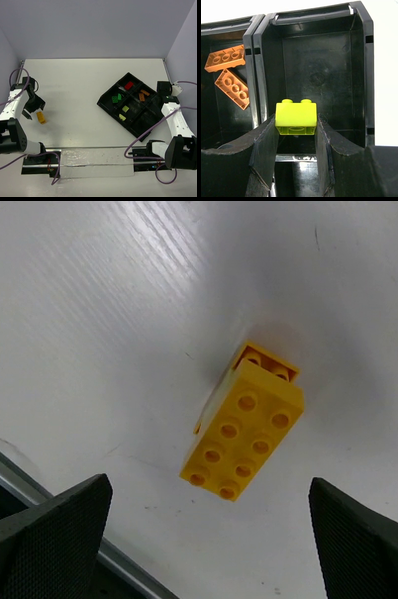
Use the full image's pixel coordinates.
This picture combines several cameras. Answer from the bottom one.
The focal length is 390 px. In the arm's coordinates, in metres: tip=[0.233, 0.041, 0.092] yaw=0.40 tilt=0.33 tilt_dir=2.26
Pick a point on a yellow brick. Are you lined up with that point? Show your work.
Yellow brick: pixel (244, 435)
Where the gripper would land: (217, 440)
Gap right in the image ≈ 0.012 m
Gap up in the image ≈ 0.003 m
Image right, in the arm's axes = (cos(yaw), sin(yaw)) = (cos(0.40), sin(0.40)) = (0.921, 0.389)
Image up, in the arm's axes = (-sin(yaw), cos(yaw)) = (-0.389, 0.921)
Move = gap right × image right + gap up × image up = 0.012 × (0.921, 0.389) + 0.003 × (-0.389, 0.921) = (0.010, 0.007) m
New position = tip + move = (0.233, 0.041) + (0.010, 0.007) = (0.243, 0.048) m
Distance to move = √(0.010² + 0.007²) = 0.012 m
Lined up (within 0.02 m)? 0.012 < 0.02, so yes
